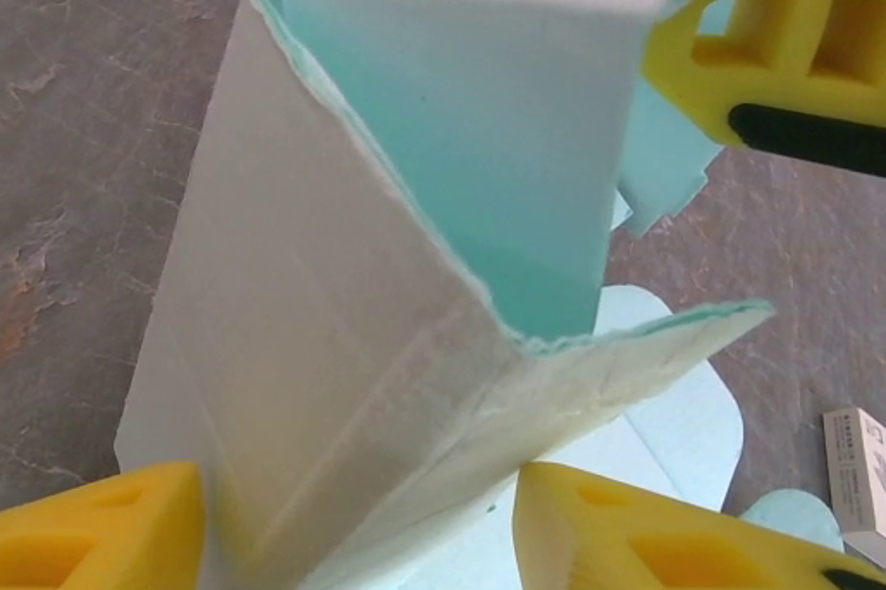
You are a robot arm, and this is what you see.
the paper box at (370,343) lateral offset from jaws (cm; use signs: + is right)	0.1
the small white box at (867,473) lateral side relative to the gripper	right
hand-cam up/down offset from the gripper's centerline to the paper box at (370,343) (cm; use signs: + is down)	-3.6
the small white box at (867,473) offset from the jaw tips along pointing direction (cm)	13.5
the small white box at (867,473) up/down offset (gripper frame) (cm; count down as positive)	12.8
